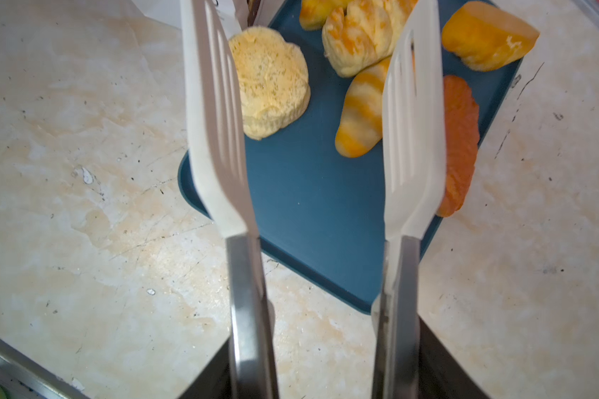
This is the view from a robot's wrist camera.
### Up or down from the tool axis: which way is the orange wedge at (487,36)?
up

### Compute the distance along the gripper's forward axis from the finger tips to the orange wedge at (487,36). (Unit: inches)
8.4

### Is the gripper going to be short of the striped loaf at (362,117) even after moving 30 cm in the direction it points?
no

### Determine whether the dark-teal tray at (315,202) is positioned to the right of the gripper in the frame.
no

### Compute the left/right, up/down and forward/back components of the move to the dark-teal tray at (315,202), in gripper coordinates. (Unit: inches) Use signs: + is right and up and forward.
(-0.4, -1.7, 6.6)

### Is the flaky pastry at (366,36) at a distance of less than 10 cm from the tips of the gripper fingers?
no

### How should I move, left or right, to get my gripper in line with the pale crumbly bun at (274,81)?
left

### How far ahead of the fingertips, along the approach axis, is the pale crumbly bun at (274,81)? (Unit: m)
0.171

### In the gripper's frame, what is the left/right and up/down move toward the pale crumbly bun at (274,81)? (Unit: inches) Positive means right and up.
(-1.8, 2.8)

